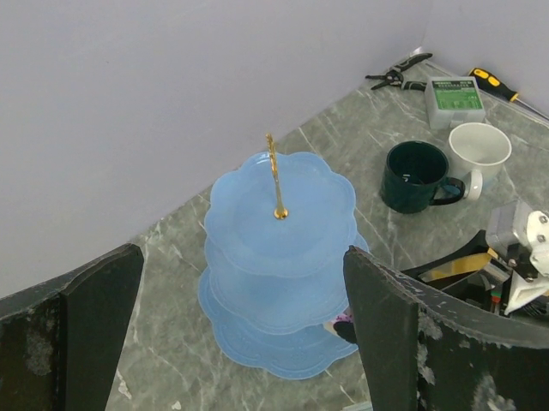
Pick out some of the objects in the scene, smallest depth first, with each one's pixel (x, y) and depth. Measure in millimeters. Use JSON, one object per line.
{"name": "blue tiered tray", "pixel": [268, 288], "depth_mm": 446}
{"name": "white mug", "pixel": [477, 153], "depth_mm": 592}
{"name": "dark green mug", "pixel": [413, 172], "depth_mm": 611}
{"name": "black pliers", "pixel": [394, 77], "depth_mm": 780}

